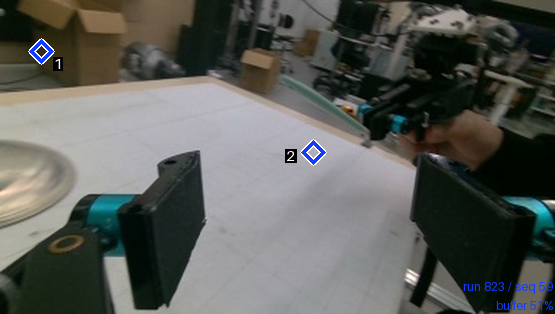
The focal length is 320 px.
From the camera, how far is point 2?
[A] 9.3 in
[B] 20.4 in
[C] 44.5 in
B
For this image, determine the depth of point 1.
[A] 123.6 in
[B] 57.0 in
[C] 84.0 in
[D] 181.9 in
C
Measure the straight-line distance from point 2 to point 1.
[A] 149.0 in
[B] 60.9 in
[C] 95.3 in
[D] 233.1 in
C
